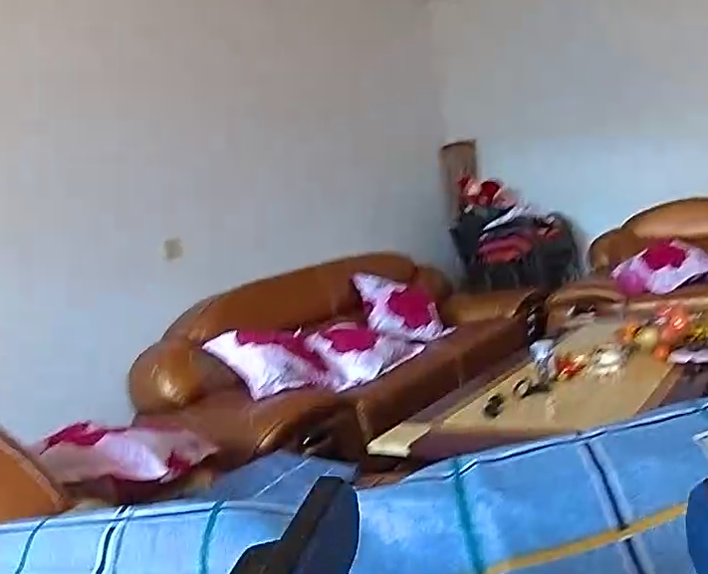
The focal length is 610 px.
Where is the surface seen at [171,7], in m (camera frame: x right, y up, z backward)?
(-1.030, 1.436, -2.884)

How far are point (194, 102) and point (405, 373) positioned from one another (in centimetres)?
173.7

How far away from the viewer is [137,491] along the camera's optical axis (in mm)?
1348

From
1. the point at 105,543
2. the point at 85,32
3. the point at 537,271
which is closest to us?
the point at 105,543

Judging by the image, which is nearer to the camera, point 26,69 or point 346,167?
point 26,69

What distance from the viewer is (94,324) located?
97.30 inches

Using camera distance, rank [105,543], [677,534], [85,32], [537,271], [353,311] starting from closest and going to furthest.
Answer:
[677,534]
[105,543]
[85,32]
[353,311]
[537,271]

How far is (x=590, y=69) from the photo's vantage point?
3.875 metres

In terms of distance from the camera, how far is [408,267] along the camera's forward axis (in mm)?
3647

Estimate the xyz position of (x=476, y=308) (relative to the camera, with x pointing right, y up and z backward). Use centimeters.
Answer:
(68.6, -12.3, -338.5)

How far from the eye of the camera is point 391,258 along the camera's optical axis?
3617 mm

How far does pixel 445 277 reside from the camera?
392.0 cm

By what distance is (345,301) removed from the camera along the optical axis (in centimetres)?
314.4

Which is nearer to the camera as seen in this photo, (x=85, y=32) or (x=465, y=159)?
(x=85, y=32)

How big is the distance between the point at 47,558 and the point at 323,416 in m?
1.763

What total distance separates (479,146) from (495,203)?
60.1cm

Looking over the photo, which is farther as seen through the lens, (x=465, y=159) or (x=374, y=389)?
(x=465, y=159)

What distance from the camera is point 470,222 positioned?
4050mm

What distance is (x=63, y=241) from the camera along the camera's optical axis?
2402 mm

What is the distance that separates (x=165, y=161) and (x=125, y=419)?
119.1 cm

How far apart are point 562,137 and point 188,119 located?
256.3cm

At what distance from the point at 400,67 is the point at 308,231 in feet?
5.376

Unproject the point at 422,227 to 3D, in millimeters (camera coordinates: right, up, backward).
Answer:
(471, 414, -4229)
